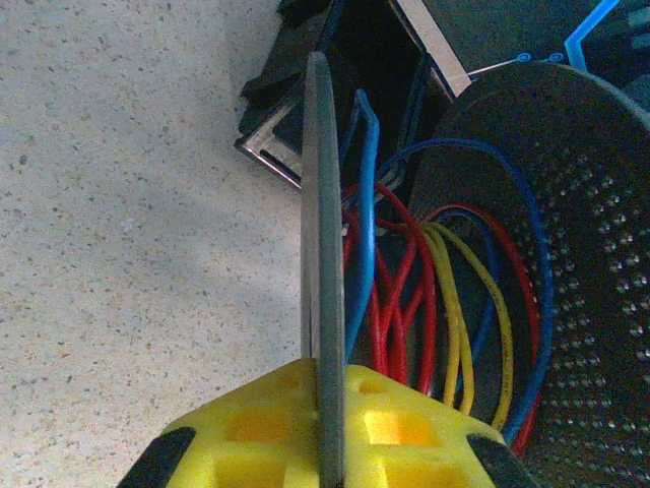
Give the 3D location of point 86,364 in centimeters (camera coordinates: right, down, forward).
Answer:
(-14.2, 7.2, 23.3)

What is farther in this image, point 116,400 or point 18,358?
point 116,400

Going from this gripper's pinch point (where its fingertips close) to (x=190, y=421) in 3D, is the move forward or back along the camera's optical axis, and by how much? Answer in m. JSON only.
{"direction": "back", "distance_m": 0.027}

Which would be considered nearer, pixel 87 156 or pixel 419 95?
pixel 87 156

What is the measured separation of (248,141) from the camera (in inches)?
10.88

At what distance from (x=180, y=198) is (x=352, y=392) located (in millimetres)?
234

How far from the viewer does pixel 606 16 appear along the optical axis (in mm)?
494

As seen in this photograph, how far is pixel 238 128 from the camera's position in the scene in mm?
311

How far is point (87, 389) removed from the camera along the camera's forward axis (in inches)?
9.19

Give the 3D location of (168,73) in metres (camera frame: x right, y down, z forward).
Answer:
(-0.107, -0.116, 0.268)

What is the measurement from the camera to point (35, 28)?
0.696 ft

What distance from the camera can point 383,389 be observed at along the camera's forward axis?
7.7cm

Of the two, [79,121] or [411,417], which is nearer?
[411,417]

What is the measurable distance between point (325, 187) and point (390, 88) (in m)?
0.346

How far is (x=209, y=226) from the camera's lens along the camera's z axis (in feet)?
0.962

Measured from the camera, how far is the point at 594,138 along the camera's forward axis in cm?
10.3

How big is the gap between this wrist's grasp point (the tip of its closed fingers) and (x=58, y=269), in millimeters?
200

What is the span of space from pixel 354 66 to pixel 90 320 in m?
0.308

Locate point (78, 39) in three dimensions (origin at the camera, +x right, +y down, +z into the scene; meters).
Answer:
(-0.143, -0.119, 0.227)

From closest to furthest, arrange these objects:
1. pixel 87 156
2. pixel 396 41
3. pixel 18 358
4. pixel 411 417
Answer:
pixel 411 417, pixel 18 358, pixel 87 156, pixel 396 41

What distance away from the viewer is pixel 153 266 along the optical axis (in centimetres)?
26.2

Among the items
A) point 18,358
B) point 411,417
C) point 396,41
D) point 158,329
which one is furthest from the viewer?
point 396,41

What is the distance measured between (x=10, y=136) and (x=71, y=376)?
0.446ft

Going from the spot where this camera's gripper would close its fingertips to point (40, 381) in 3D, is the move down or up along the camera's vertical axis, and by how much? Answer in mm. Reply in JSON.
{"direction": "down", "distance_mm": 42}

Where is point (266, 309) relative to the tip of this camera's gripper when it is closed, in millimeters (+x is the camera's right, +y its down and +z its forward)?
(-51, 22, 242)

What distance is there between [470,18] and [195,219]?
1.587 ft
